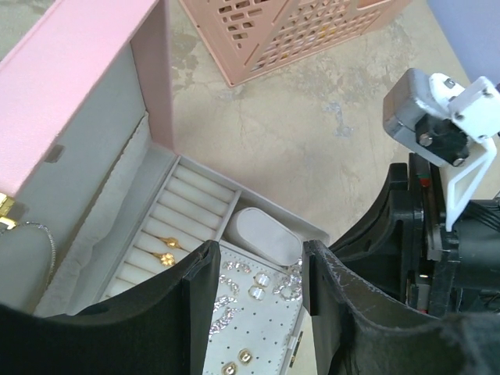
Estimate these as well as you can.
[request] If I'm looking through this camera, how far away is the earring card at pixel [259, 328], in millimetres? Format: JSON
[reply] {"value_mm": 293}
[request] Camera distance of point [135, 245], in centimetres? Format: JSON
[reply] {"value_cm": 28.2}
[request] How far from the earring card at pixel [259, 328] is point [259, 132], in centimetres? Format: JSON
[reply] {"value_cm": 23.1}
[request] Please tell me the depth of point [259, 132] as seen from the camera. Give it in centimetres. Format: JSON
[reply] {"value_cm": 42.3}
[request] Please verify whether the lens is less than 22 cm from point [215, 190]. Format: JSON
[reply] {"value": false}
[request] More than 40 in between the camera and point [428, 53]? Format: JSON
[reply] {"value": false}
